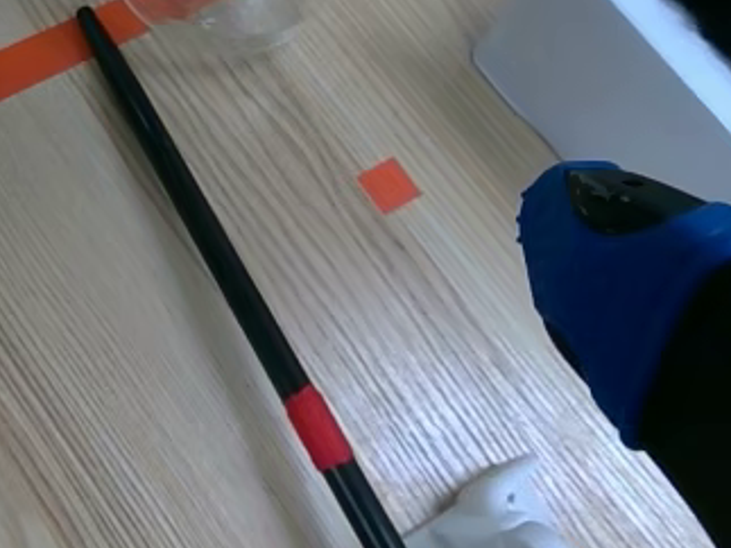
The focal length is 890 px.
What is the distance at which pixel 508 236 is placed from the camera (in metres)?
0.364

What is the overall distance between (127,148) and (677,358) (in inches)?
10.37

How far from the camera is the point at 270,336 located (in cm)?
29.3

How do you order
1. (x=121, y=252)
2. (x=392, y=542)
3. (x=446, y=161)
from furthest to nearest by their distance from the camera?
(x=446, y=161) > (x=121, y=252) > (x=392, y=542)

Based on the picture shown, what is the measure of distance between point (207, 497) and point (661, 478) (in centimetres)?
16.8

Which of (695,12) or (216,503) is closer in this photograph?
(216,503)

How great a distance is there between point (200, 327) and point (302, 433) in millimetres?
56

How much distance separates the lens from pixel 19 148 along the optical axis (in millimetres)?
309

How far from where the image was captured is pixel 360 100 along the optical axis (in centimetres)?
36.4

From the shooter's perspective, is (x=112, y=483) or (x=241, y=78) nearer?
(x=112, y=483)

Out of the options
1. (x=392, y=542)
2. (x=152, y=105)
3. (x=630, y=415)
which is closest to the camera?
(x=630, y=415)

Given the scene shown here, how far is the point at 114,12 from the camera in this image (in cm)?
34.0

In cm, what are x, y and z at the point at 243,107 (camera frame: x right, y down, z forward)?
(-4.8, -6.6, 34.5)

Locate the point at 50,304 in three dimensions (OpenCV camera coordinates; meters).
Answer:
(-0.108, 0.011, 0.296)

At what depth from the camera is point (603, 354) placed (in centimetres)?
10.3

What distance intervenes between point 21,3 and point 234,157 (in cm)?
10.5

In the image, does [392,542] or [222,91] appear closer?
[392,542]

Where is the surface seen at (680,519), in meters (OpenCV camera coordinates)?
(0.111, 0.087, 0.347)

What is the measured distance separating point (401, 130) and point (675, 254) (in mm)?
278

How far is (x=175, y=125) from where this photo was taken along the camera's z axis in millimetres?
333

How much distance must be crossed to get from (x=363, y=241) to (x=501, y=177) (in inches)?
2.74

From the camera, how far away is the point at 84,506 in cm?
28.1

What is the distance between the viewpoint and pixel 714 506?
0.092 metres
